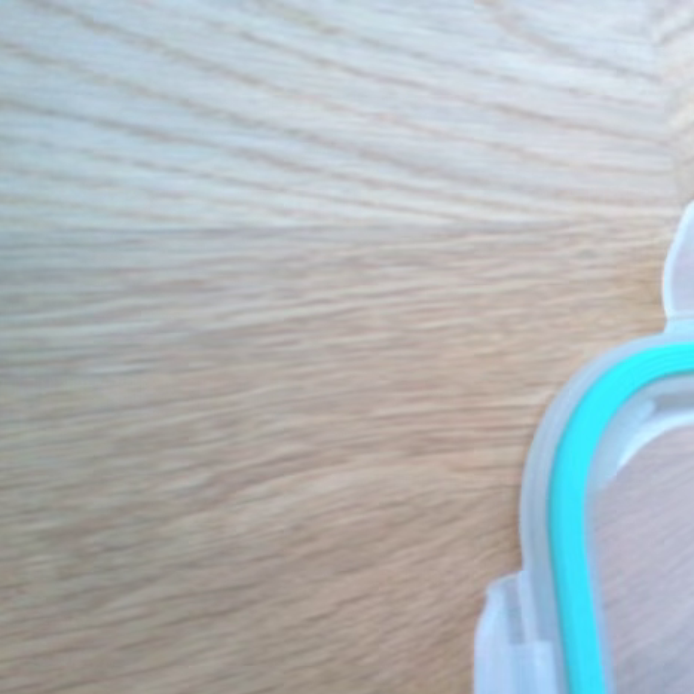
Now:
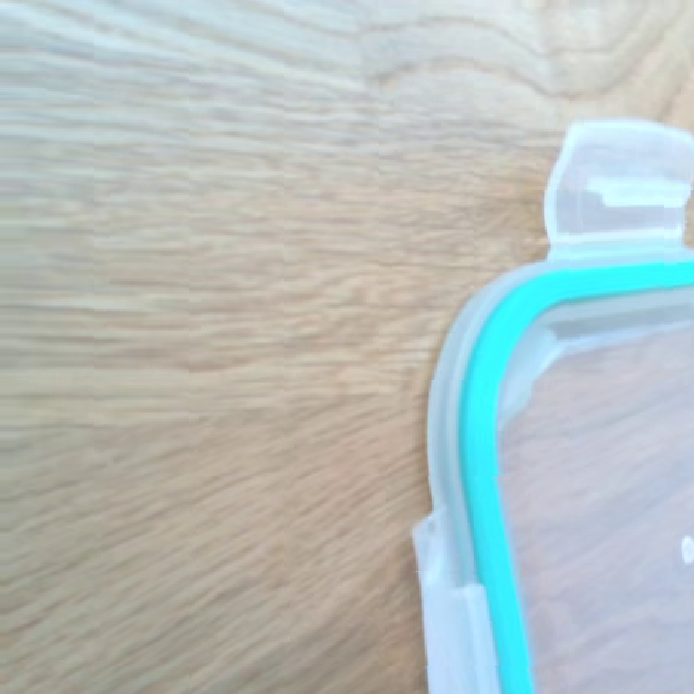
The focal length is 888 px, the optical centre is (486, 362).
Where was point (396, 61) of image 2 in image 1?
out of view
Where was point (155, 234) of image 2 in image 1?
[554, 345]
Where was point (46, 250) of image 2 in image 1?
[494, 365]
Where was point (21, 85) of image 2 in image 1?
[472, 258]
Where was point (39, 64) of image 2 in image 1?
[480, 242]
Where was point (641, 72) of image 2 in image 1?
out of view
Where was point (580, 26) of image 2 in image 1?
out of view
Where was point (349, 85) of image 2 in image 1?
[672, 211]
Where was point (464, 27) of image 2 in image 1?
out of view
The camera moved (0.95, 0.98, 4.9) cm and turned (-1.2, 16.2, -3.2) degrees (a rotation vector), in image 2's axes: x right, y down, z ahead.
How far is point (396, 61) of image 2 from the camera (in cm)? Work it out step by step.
Same point in image 1: out of view, so can't triangulate
Depth by eye ~ 15.8 cm
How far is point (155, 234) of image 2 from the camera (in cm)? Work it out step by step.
Same point in image 1: (554, 345)
Lens distortion: small
Without the rotation = (554, 345) rotated by (1.2, -16.2, 3.2) degrees = (302, 323)
Parallax in x = 302 - 155 = 147 px
Pixels from centre = 302 - 486 = -184 px
Depth = (focal length * move right - pixels from centre * move ahead) / parallax = (888 * 0.95 - (-184) * 4.9) / 147 = (843.6 - (-901.6)) / 147 = 1745.2 / 147 = 11.9 cm
